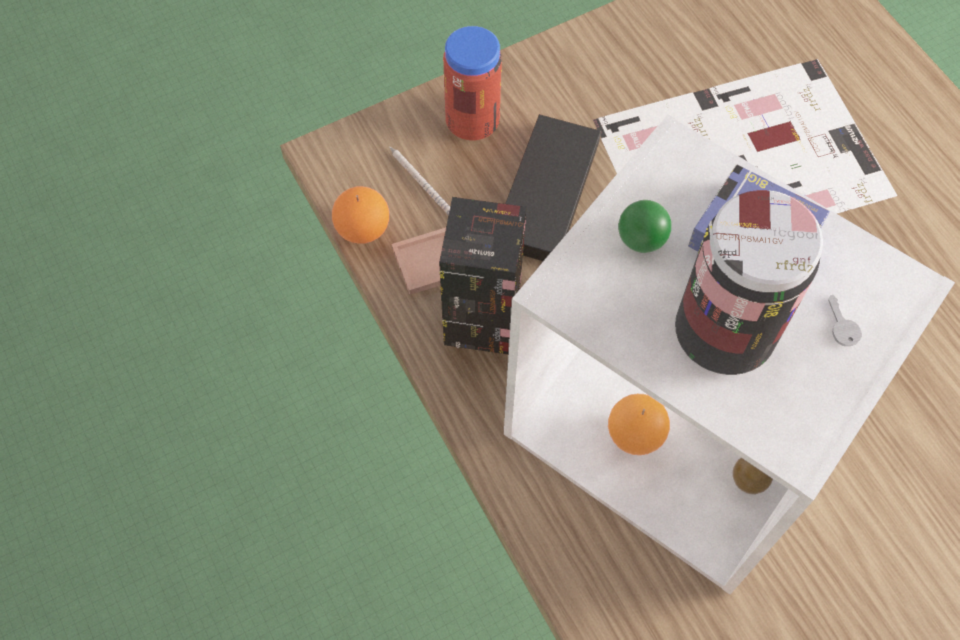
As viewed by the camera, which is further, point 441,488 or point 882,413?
point 441,488

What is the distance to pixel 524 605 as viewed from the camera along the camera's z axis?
2023 millimetres

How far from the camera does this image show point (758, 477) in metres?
1.108

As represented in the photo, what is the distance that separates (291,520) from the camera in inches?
82.32

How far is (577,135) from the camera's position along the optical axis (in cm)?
131.5

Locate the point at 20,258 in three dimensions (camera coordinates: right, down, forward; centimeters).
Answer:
(-94.8, -12.7, 233.6)

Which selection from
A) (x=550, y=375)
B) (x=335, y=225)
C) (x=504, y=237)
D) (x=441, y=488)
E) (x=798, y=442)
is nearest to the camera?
(x=798, y=442)

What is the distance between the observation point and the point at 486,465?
116.2cm

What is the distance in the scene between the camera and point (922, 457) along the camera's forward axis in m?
1.168

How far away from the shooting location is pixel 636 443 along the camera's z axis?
3.664ft

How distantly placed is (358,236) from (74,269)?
1.289 m

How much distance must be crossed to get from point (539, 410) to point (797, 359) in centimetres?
35.6

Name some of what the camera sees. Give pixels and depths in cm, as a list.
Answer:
- box (552, 181): 128.7 cm

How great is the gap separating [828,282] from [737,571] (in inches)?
11.64

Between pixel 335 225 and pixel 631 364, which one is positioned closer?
pixel 631 364

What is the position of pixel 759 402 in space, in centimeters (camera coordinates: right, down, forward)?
(21.4, 6.3, 86.7)

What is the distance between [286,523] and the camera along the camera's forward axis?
2.088 m

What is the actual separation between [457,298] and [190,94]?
161.1cm
